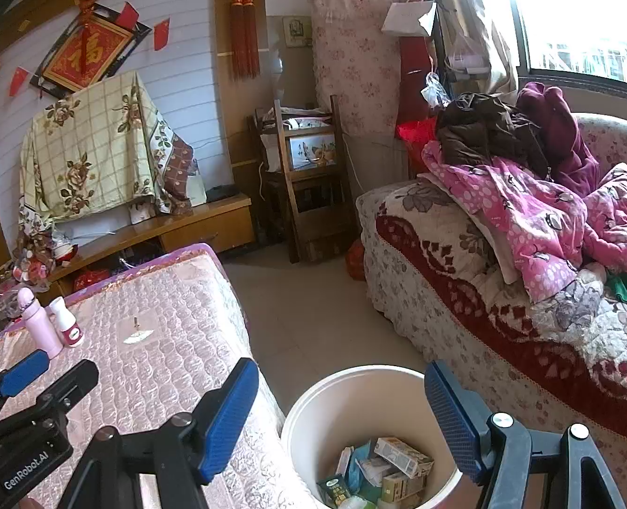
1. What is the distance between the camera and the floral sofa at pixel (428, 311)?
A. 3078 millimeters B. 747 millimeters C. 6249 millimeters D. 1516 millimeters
B. 747 millimeters
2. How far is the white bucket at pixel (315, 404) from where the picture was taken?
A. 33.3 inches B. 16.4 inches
B. 16.4 inches
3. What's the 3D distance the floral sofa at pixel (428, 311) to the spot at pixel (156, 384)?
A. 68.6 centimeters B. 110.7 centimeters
A. 68.6 centimeters
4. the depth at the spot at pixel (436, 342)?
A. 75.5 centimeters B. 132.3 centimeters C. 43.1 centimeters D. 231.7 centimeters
A. 75.5 centimeters
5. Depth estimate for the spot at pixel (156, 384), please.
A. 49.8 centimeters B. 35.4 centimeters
B. 35.4 centimeters
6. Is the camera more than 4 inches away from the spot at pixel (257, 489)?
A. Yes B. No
A. Yes
